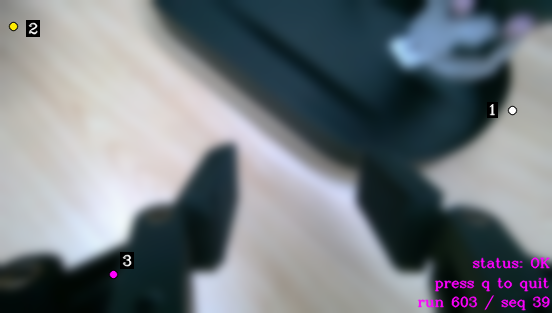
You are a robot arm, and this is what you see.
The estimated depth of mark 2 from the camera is 9.6 inches.
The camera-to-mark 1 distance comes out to 8.1 inches.
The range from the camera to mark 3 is 2.6 inches.
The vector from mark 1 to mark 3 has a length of 10.2 inches.
